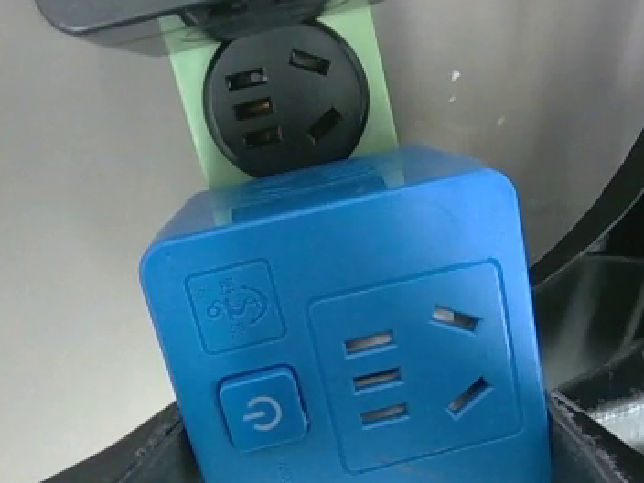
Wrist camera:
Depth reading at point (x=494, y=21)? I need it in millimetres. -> 219 millimetres
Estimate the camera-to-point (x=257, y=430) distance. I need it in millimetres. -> 111 millimetres
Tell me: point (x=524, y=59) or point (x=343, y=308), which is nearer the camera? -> point (x=343, y=308)
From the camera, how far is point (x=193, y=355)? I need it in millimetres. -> 109 millimetres
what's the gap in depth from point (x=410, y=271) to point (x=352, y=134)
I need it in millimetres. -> 75 millimetres
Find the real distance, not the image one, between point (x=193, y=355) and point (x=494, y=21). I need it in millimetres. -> 155 millimetres
